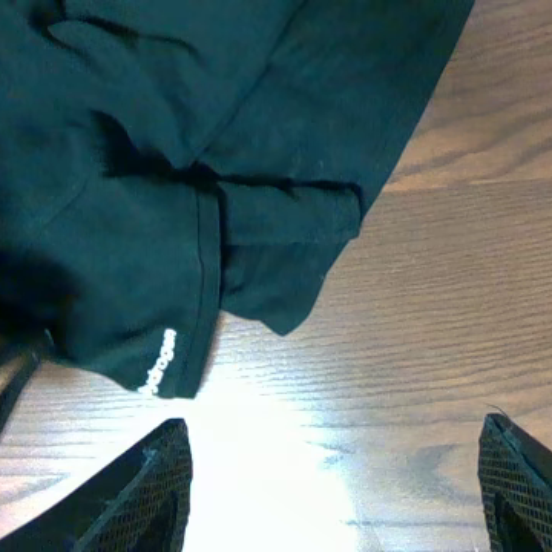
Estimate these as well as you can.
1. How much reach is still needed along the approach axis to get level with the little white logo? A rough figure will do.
Around 21cm.
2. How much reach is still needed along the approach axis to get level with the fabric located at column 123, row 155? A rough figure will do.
Around 27cm.
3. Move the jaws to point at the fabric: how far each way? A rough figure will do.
Left by 14cm, then up by 0cm.
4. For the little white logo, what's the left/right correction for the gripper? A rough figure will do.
Left by 11cm.
